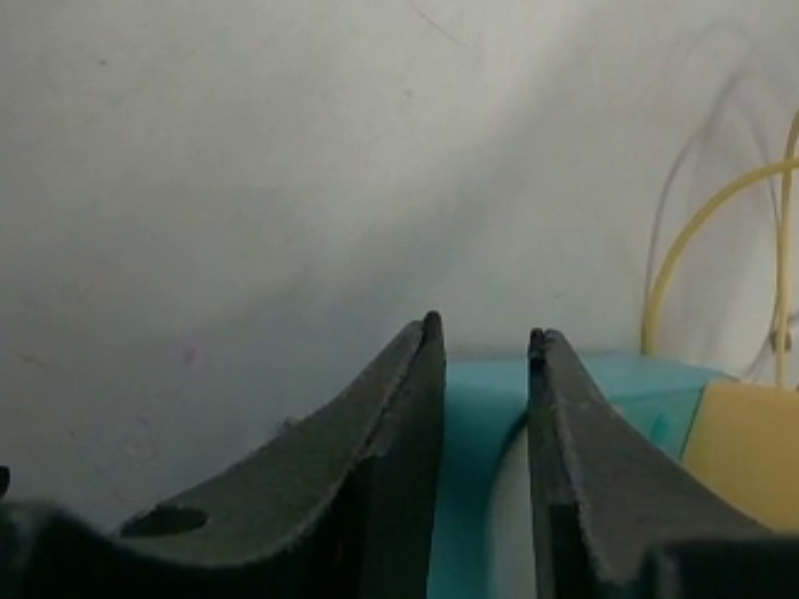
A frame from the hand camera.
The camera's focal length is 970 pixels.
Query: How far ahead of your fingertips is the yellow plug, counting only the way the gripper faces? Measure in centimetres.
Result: 1.0 centimetres
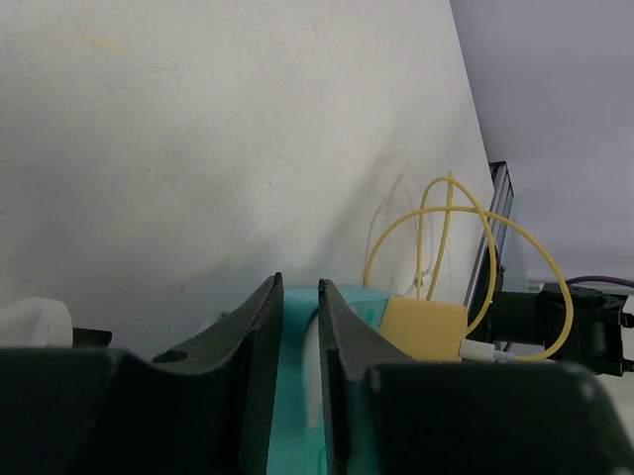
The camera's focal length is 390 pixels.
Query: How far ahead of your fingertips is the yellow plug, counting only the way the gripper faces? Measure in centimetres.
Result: 1.1 centimetres
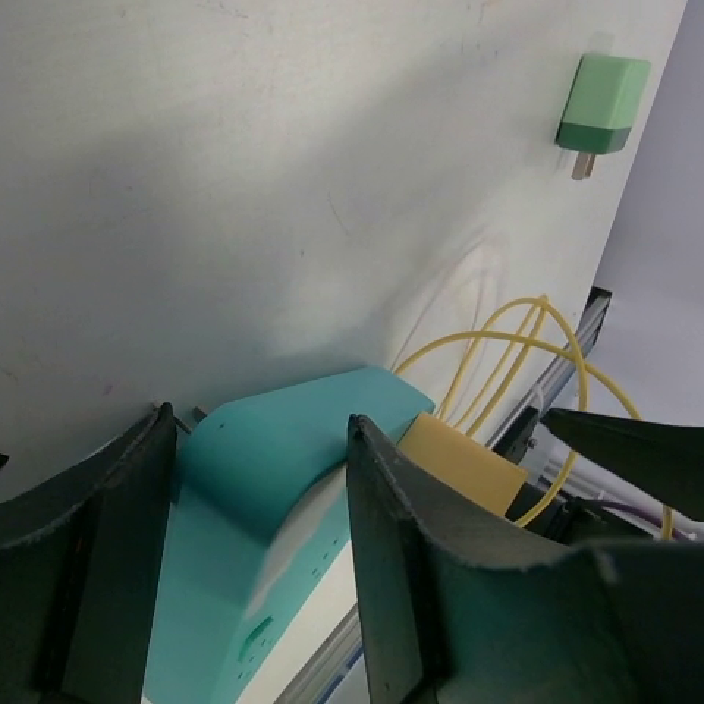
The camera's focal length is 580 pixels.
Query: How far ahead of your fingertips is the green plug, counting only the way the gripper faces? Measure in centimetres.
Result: 19.9 centimetres
